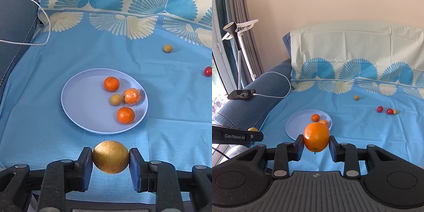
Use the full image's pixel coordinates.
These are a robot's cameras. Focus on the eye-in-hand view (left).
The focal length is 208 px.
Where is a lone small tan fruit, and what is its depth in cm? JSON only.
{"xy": [168, 48], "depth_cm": 64.1}
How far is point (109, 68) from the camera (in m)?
0.58
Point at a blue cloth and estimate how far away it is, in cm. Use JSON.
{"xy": [187, 111], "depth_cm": 49.7}
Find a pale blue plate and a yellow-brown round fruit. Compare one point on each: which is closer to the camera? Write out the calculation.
Pale blue plate: at (84, 106), depth ≈ 47.3 cm
Yellow-brown round fruit: at (111, 156), depth ≈ 13.1 cm
Depths: 13.1 < 47.3
Answer: yellow-brown round fruit
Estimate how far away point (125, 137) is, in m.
0.43
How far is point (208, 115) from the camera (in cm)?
49.4
